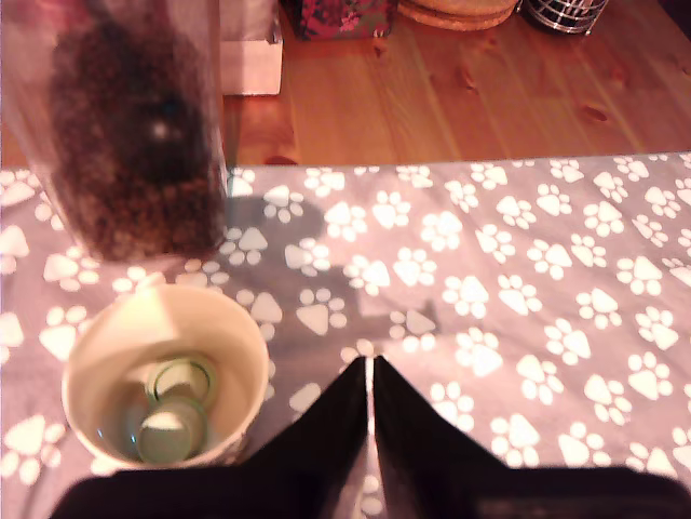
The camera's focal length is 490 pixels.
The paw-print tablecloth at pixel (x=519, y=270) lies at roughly 14.3 in from the camera.
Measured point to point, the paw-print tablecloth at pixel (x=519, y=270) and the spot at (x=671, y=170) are 8.5 in apart.
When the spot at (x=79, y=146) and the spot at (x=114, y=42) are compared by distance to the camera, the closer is the spot at (x=114, y=42).
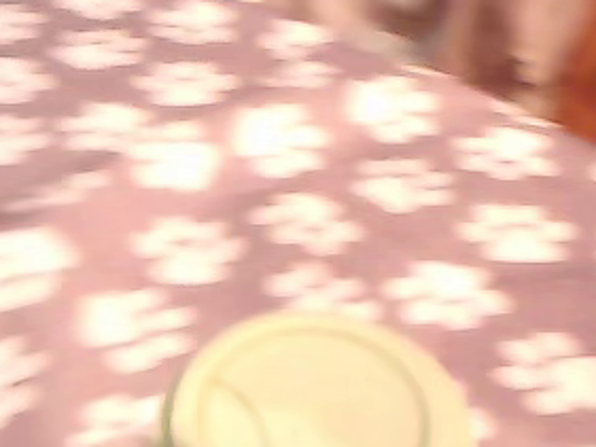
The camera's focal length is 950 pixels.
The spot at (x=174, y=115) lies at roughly 14.7 in from the camera.
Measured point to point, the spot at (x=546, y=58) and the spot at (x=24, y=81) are 10.7 in apart.
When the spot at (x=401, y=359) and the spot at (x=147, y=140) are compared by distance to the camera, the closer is the spot at (x=401, y=359).
